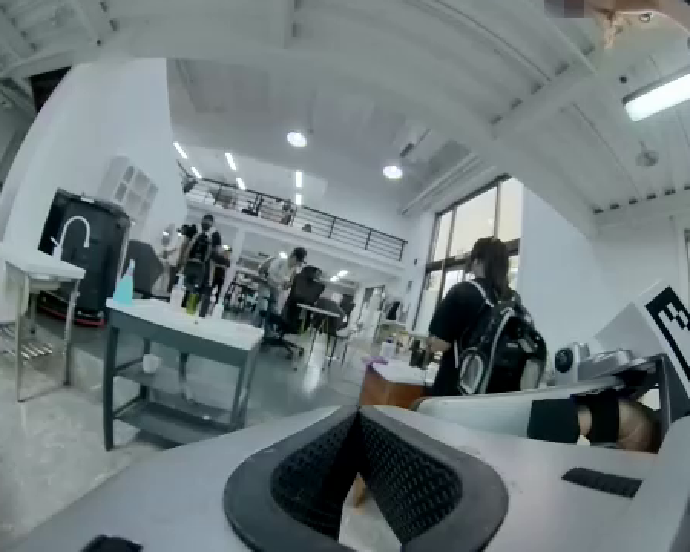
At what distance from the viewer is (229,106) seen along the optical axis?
554.9 cm

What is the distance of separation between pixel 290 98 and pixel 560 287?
687.2 cm

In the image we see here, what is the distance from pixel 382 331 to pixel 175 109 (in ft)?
30.053

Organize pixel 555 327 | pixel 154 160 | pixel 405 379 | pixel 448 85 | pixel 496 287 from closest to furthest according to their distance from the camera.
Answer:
pixel 496 287, pixel 405 379, pixel 448 85, pixel 555 327, pixel 154 160

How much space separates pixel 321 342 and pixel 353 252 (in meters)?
3.908

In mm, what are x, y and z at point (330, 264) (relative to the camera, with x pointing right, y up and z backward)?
(-440, 352, -7034)

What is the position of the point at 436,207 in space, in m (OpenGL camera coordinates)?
(2.730, 2.090, -6.638)

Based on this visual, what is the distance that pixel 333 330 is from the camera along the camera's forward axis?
2.597m

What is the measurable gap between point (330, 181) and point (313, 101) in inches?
93.03

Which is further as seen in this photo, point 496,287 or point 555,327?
point 555,327

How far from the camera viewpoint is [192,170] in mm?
6842

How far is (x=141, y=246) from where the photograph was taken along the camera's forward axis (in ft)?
5.242

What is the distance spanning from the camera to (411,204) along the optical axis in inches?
273.46

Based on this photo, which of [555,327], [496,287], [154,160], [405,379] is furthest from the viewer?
[154,160]

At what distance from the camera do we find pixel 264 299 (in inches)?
110.08

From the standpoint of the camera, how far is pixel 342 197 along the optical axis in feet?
23.443

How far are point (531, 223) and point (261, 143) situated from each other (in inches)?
278.03

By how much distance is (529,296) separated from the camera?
2.808 metres

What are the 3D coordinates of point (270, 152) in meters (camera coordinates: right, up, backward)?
(-2.233, 3.729, -6.478)

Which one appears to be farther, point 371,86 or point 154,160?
point 154,160

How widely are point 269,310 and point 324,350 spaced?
1.150 meters

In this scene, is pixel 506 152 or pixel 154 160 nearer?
pixel 506 152

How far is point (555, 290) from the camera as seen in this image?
7.928ft
